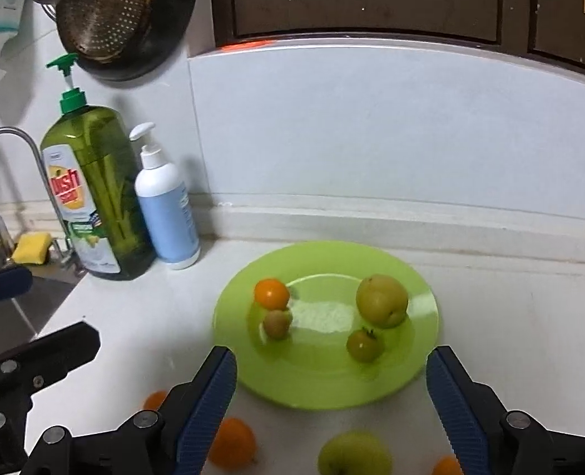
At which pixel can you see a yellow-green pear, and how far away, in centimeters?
[382, 300], 29.5 centimeters

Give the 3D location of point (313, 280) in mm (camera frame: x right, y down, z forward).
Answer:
(24, 48, 381)

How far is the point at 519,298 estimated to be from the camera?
1.072ft

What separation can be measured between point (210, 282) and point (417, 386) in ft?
0.86

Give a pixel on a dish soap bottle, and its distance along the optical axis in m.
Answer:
(96, 191), 0.346 m

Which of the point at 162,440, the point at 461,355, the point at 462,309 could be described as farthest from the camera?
the point at 462,309

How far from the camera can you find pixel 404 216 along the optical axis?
0.40 metres

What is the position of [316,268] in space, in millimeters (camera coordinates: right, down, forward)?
(27, 35, 392)

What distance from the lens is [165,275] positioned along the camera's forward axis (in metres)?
0.42

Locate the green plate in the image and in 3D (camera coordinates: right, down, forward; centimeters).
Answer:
[399, 376], at (8.6, 11.3, 25.4)

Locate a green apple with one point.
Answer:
[355, 464]

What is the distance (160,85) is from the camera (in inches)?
15.21

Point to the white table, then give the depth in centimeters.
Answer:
(549,348), 26.4 centimeters

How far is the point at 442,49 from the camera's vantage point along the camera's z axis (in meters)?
0.31

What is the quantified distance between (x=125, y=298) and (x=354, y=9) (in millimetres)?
452

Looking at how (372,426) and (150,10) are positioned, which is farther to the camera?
(150,10)

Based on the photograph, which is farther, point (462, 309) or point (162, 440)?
point (462, 309)

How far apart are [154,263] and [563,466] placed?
476 millimetres

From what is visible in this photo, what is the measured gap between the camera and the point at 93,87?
40.0cm

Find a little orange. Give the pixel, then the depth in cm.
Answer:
[272,293], 33.6 cm

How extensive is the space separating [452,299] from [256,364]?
0.22 m

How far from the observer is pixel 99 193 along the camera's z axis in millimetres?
349

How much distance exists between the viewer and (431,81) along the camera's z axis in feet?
1.04
